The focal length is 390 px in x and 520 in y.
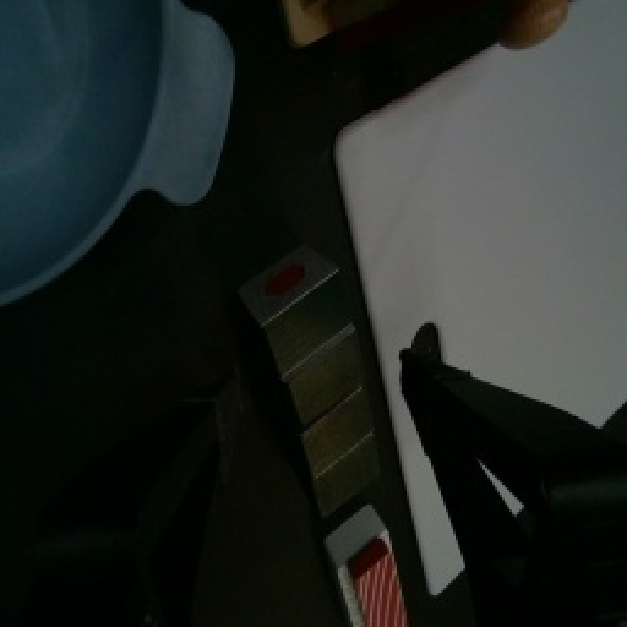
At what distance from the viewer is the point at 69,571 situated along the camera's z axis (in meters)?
0.07
